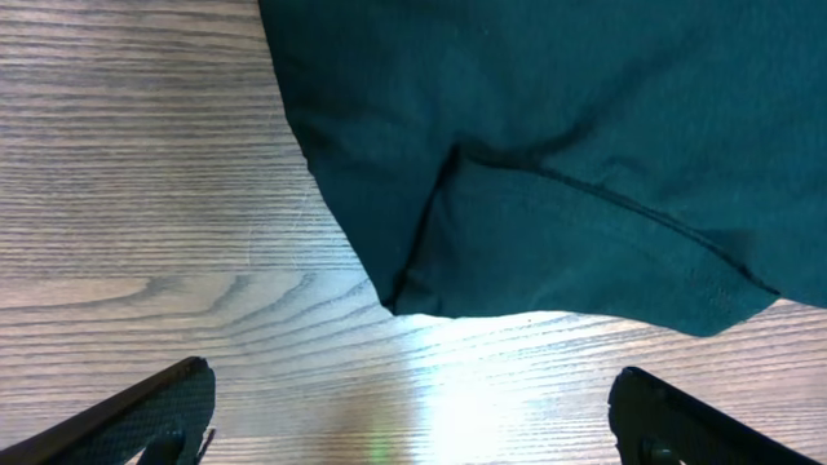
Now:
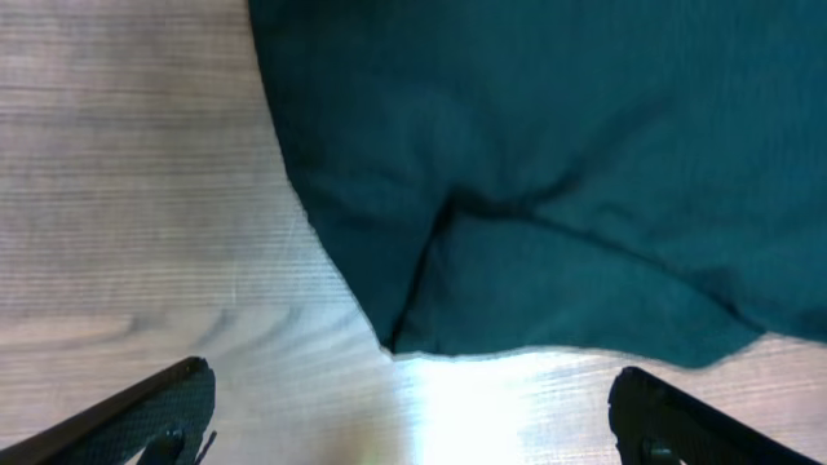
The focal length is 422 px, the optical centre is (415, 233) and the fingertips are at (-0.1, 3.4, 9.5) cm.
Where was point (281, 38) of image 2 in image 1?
out of view
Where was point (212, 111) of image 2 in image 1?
[221, 65]
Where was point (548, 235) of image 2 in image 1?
[556, 188]
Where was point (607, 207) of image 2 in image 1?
[619, 159]
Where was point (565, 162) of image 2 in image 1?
[576, 109]
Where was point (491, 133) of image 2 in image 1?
[500, 77]
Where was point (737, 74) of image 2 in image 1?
[764, 16]
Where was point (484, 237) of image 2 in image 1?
[489, 189]
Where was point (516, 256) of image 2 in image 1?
[522, 210]
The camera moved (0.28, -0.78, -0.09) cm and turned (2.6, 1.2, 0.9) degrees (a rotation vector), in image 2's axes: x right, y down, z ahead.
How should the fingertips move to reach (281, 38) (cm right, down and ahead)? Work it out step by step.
Same point in image 1: out of view, so can't triangulate
Depth ≈ 13.4 cm
Right of the camera = (x - centre x) · depth / focal length = (281 - 415) · 13.4 / 422 = -4.3 cm
Down from the camera = (y - centre y) · depth / focal length = (38 - 233) · 13.4 / 422 = -6.2 cm
Offset = (right, down, depth) - fingertips = (-4.3, -6.2, 13.4) - (-0.1, 3.4, 9.5) = (-4.2, -9.6, 3.9) cm
Would closing now pinch that exact spot? no
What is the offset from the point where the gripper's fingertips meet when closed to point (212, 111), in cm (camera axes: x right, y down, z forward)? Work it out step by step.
Same point in image 1: (221, 65)
Lens distortion: small
Corrected for the turn = (221, 65) rotated by (-2.6, -1.2, -0.9) degrees = (211, 88)
Parallax in y = 88 - 111 = -23 px
Pixels from centre = 88 - 233 = -145 px
Depth = (focal length · move down - pixels from centre · move ahead) / parallax = (422 · (-0.78) - (-145) · (-0.09)) / (-23) = (-329.16 - 13.05) / (-23) = -342.21 / (-23) = 14.9 cm
Right of the camera = (x - centre x) · depth / focal length = (212 - 415) · 14.9 / 422 = -7.2 cm
Down from the camera = (y - centre y) · depth / focal length = (111 - 233) · 14.9 / 422 = -4.3 cm
Offset = (right, down, depth) - fingertips = (-7.2, -4.3, 14.9) - (-0.1, 3.4, 9.5) = (-7.1, -7.7, 5.4) cm
Would closing now pinch that exact spot? no
